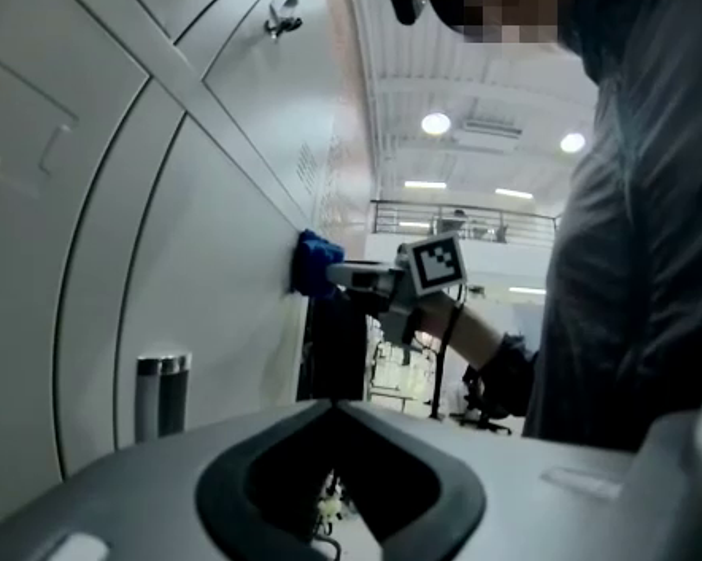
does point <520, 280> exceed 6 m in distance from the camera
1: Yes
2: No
2
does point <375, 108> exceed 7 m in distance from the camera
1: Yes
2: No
2
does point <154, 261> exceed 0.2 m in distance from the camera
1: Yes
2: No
2
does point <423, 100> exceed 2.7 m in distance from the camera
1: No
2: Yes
2
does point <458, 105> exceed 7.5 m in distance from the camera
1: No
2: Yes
1
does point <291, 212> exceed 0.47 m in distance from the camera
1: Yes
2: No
2
